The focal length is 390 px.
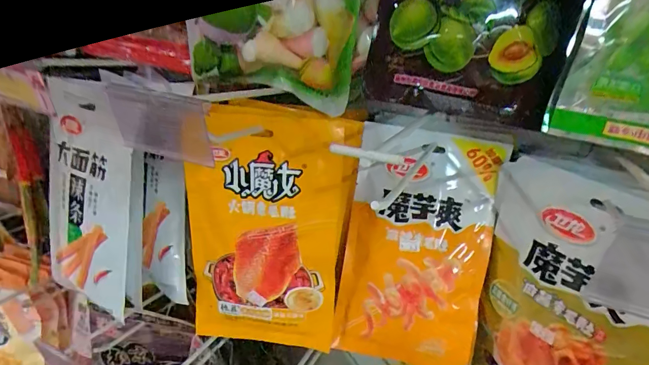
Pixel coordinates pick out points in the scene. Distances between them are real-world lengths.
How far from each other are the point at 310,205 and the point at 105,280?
228mm

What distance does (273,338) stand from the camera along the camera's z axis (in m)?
0.438

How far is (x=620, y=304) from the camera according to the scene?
11.98 inches

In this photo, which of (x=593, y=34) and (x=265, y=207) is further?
(x=265, y=207)

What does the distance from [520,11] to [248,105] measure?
0.241m

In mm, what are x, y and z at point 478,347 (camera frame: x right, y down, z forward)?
(168, 179, 423)

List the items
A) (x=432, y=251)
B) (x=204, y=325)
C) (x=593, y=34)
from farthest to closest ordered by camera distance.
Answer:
1. (x=204, y=325)
2. (x=432, y=251)
3. (x=593, y=34)

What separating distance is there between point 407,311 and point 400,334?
0.089ft

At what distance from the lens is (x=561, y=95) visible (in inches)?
11.48

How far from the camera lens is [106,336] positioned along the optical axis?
1.983 ft

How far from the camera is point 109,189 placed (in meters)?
0.383

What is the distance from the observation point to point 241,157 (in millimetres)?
384

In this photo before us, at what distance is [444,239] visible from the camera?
40.1 centimetres

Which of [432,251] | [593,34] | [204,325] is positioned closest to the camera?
[593,34]

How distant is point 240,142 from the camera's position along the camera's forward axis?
0.366m

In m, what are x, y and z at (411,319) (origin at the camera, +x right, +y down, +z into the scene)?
(0.092, 0.145, 0.410)

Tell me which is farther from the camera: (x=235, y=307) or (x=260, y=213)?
(x=235, y=307)

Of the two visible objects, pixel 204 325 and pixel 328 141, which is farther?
pixel 204 325

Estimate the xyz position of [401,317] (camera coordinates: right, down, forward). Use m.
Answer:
(0.082, 0.143, 0.413)

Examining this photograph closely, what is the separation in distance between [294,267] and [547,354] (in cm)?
24.8

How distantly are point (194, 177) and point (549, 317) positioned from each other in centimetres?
36.3

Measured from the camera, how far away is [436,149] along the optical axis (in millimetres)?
391

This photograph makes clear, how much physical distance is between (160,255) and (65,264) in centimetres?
10.5
